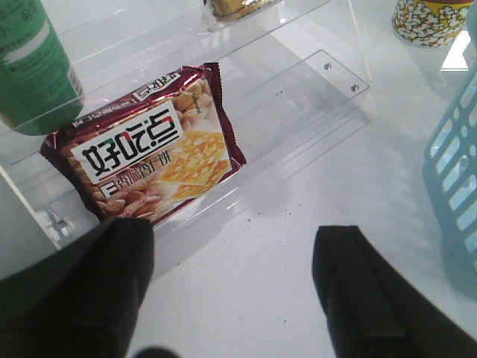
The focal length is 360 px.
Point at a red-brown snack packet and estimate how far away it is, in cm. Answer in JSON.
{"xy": [139, 156], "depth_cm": 28.5}
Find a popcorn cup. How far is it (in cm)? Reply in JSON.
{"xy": [429, 24], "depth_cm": 46.4}
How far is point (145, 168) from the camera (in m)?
0.293
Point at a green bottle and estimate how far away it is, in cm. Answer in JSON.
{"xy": [40, 86], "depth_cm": 25.4}
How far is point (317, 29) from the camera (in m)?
0.516
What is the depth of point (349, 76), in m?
0.464
